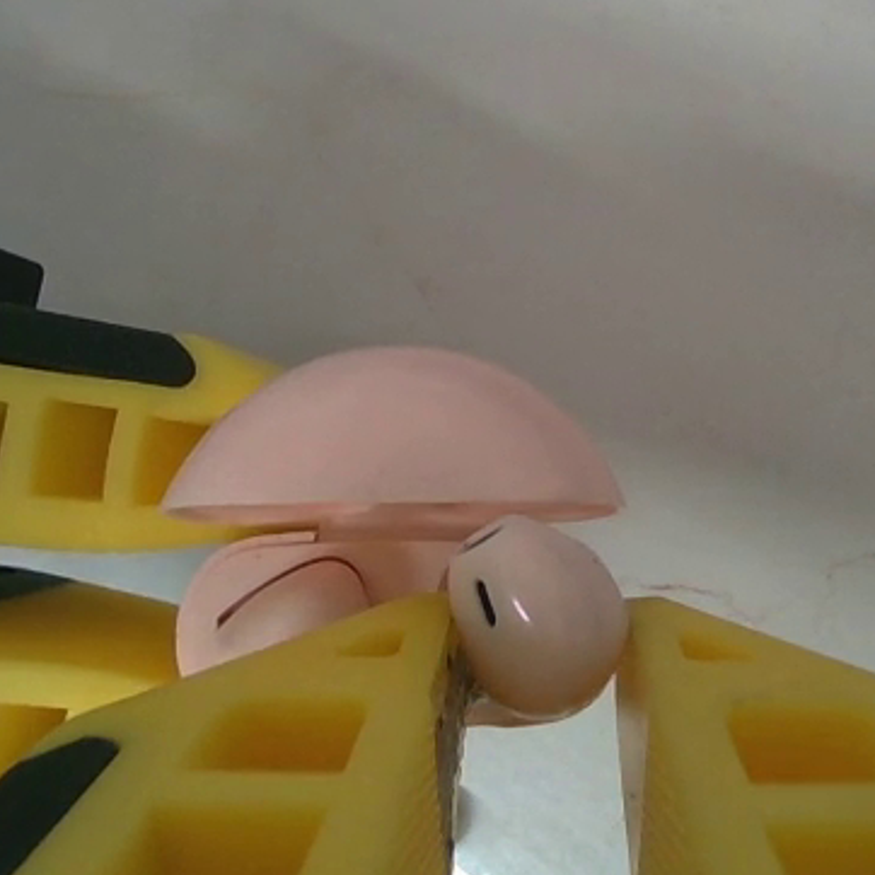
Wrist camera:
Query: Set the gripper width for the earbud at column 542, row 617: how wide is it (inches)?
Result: 0.5 inches
